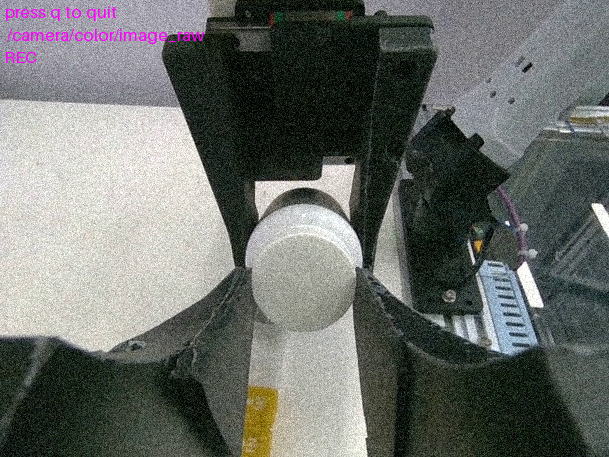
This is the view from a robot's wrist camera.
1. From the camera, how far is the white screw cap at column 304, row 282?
136 millimetres, roughly.
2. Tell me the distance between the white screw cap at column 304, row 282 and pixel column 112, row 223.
Close to 394 millimetres.
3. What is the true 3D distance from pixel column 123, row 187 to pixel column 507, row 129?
Around 451 millimetres, point to point.
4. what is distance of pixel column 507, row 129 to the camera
About 303 millimetres.
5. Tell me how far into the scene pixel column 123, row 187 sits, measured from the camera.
The depth is 494 millimetres.
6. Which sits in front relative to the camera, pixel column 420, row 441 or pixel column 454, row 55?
pixel column 420, row 441
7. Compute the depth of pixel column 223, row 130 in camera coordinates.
About 151 millimetres.
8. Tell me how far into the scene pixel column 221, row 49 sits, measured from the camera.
Roughly 133 millimetres.
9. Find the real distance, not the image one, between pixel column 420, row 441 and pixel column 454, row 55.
It's about 644 millimetres.
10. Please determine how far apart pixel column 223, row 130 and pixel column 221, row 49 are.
Just about 30 millimetres.
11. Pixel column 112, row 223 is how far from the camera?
452 millimetres, roughly.
